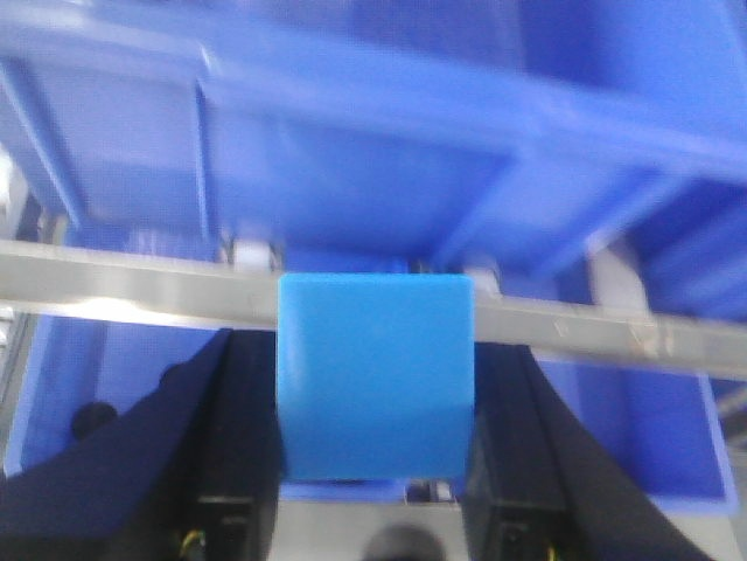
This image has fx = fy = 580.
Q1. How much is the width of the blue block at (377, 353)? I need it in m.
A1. I'd put it at 0.033 m.

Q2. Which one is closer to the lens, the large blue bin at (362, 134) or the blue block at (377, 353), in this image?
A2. The blue block is nearer the lens.

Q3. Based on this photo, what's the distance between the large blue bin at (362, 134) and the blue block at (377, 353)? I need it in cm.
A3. Around 14.2 cm, point to point.

